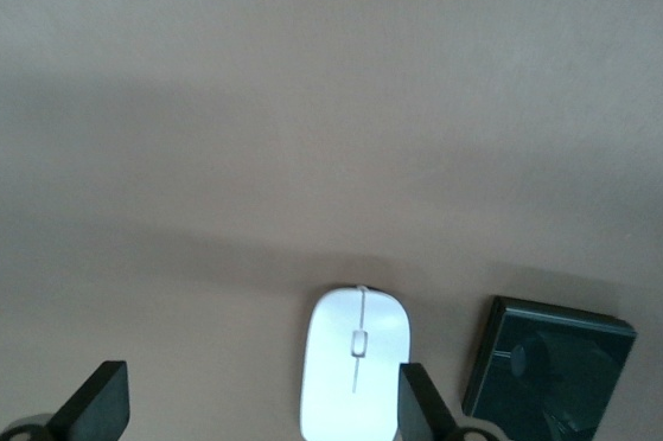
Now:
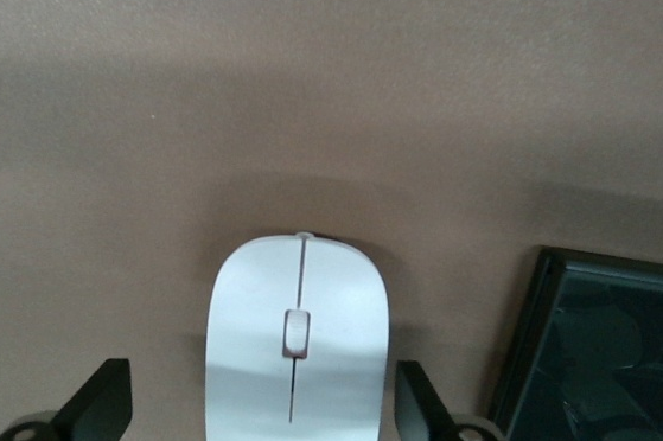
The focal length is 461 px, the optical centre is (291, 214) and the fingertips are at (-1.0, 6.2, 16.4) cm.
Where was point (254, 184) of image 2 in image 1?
[333, 258]
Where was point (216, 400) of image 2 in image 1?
[312, 379]
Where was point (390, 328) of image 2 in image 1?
[410, 342]
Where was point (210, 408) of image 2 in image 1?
[306, 383]
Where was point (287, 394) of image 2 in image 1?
[352, 377]
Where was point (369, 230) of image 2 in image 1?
[397, 284]
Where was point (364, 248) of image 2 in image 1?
[396, 296]
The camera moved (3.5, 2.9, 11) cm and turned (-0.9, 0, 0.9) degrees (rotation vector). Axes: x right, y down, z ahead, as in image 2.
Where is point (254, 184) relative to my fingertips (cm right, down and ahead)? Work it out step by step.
In image 1: (333, 258)
Lens distortion: small
With the camera's turn undone = (333, 258) rotated by (0.9, 0, -0.9) degrees = (334, 250)
Disparity in x = 334 − 254 = 80 px
Pixels from centre = 334 − 291 = 43 px
Depth = (focal length × move right − pixels from centre × move ahead) ÷ disparity = (461 × 3.5 − 43 × 11) ÷ 80 = (1613.5 − 473) ÷ 80 = 1140.5 ÷ 80 = 14.3 cm
Right of the camera = (x − centre x) × depth ÷ focal length = (254 − 291) × 14.3 ÷ 461 = -1.1 cm
Down from the camera = (y − centre y) × depth ÷ focal length = (184 − 214) × 14.3 ÷ 461 = -0.9 cm
Offset = (right, down, depth) − fingertips = (-1.1, -0.9, 14.3) − (-1.0, 6.2, 16.4) = (-0.1, -7.1, -2.1) cm
Would the fingertips close on that exact spot? no
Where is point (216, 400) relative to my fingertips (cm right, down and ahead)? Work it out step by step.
In image 1: (312, 379)
Lens distortion: small
With the camera's turn undone = (312, 379) rotated by (0.9, 0, -0.9) degrees = (314, 371)
Disparity in x = 314 − 216 = 98 px
Pixels from centre = 314 − 291 = 23 px
Depth = (focal length × move right − pixels from centre × move ahead) ÷ disparity = (461 × 3.5 − 23 × 11) ÷ 98 = (1613.5 − 253) ÷ 98 = 1360.5 ÷ 98 = 13.9 cm
Right of the camera = (x − centre x) × depth ÷ focal length = (216 − 291) × 13.9 ÷ 461 = -2.3 cm
Down from the camera = (y − centre y) × depth ÷ focal length = (400 − 214) × 13.9 ÷ 461 = 5.6 cm
Offset = (right, down, depth) − fingertips = (-2.3, 5.6, 13.9) − (-1.0, 6.2, 16.4) = (-1.3, -0.6, -2.5) cm
Would the fingertips close on that exact spot? yes
